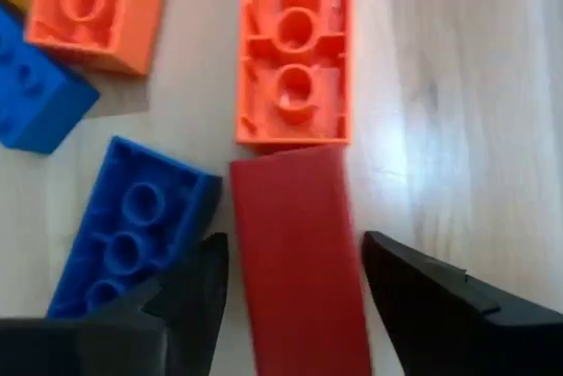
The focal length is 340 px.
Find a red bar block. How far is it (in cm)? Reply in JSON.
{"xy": [300, 260], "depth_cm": 8.1}
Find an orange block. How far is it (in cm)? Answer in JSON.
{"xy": [96, 32], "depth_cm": 10.4}
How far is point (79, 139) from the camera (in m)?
0.122
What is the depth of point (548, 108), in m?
0.099
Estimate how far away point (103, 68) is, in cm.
11.7
